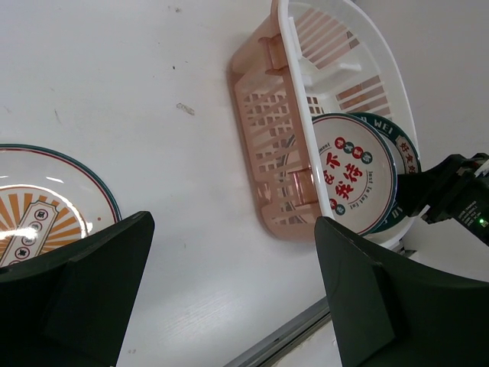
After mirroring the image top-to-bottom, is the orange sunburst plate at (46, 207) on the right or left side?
left
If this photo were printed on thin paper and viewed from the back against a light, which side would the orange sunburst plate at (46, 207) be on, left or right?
right
